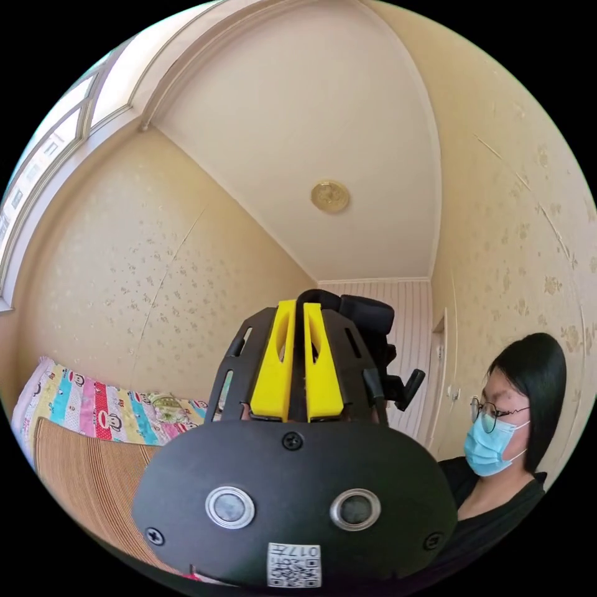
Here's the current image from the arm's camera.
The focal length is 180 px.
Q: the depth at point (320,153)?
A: 1.347m, roughly.
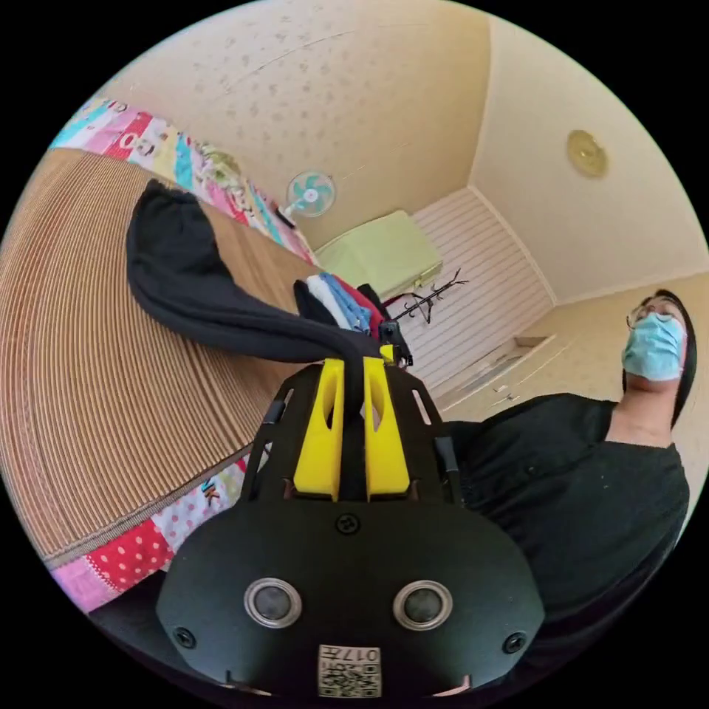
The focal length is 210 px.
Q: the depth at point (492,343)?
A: 2.549m, roughly.
